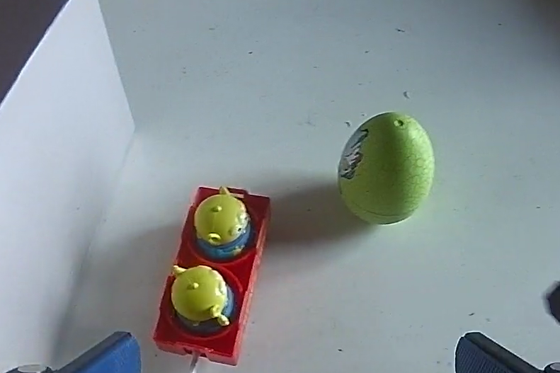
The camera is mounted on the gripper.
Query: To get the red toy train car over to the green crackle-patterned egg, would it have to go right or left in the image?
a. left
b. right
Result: b.
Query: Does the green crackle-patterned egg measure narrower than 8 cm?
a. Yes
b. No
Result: a.
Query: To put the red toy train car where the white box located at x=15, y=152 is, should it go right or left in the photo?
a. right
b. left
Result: b.
